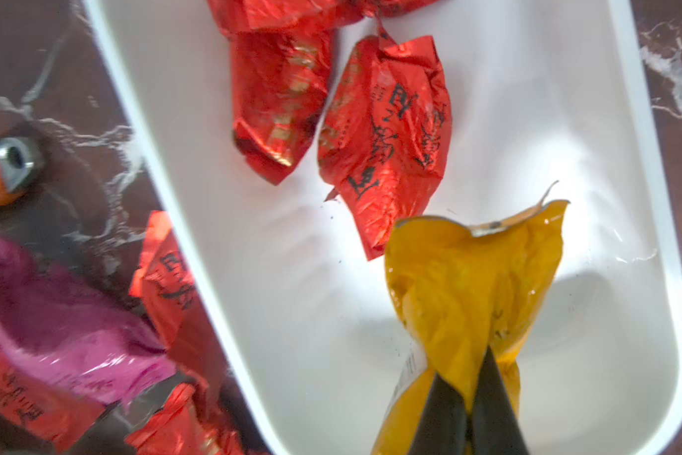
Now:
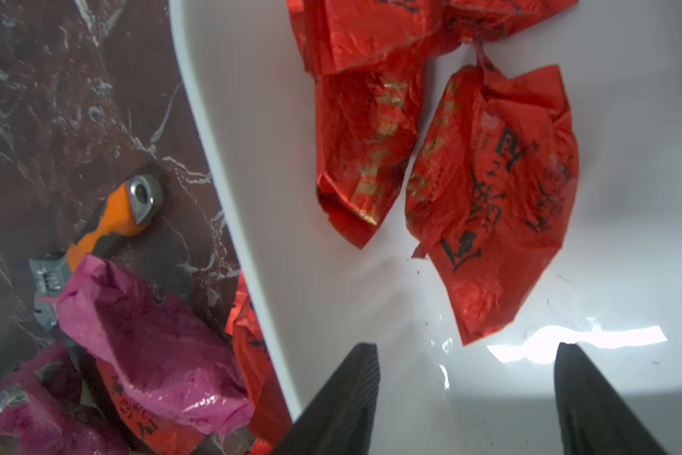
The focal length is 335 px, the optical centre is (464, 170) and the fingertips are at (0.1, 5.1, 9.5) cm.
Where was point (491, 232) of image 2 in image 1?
[387, 165]
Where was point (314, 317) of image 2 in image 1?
[235, 247]
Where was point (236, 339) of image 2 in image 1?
[145, 294]
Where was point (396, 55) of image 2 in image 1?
[305, 20]
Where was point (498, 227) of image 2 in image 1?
[392, 161]
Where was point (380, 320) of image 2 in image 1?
[295, 257]
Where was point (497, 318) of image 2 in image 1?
[393, 233]
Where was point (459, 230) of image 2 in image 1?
[362, 167]
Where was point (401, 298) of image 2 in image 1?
[316, 240]
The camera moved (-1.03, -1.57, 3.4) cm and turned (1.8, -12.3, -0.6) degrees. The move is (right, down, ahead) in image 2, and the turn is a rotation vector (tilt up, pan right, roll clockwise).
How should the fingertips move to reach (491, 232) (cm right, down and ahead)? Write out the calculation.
Match in image 1: (387, 165)
Lens distortion: small, but non-square pixels can throw off triangulation
Estimated depth ≈ 10.6 cm
Right of the camera ≈ 0.9 cm
Down from the camera ≈ 1.8 cm
From the fingertips = (right, down, depth) − fingertips = (0.9, 1.8, 10.6) − (0.1, 5.1, 9.5) = (0.8, -3.3, 1.1) cm
Is that point where the fingertips would close? no
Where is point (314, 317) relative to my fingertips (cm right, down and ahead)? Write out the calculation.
Match in image 1: (235, 247)
Lens distortion: small
Corrected for the turn = (235, 247) rotated by (-1.8, 12.3, 0.6) degrees = (326, 247)
Parallax in y = 247 − 317 = -70 px
Pixels from centre = 247 − 170 = 77 px
Depth = (focal length × move down − pixels from centre × move ahead) / parallax = (335 × (-1.57) − 77 × 3.4) / (-70) = (-525.95 − 261.8) / (-70) = -787.75 / (-70) = 11.3 cm
Right of the camera ≈ -5.0 cm
Down from the camera ≈ 4.6 cm
From the fingertips = (right, down, depth) − fingertips = (-5.0, 4.6, 11.3) − (0.1, 5.1, 9.5) = (-5.1, -0.5, 1.8) cm
Is that point where the fingertips would close? no
